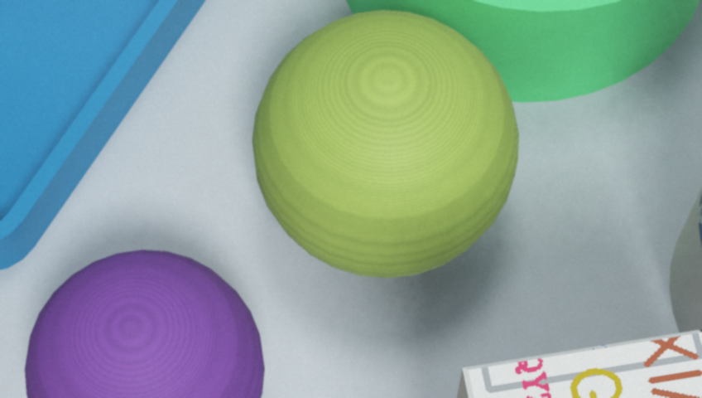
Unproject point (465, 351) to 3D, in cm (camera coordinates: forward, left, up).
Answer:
(41.6, -3.0, -3.9)

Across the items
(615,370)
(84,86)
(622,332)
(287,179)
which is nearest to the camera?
(615,370)

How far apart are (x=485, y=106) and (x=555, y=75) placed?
0.190 feet

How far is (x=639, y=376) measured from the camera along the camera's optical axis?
268 millimetres

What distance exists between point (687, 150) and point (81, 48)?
0.559 ft

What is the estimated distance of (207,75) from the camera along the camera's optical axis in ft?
1.478

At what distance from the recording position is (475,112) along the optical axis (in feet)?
1.242

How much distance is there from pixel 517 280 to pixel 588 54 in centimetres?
6.3

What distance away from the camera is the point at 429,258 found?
1.277ft

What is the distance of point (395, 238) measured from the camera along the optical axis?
380 mm

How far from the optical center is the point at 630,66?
1.456 ft

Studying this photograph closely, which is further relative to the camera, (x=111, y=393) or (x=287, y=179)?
(x=287, y=179)

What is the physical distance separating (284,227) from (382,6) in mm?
75

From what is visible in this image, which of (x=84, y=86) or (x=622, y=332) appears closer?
(x=622, y=332)

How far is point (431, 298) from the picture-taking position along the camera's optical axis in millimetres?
422

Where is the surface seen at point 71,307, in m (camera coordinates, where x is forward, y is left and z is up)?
(0.366, 0.064, -0.025)

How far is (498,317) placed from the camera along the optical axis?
0.420 meters
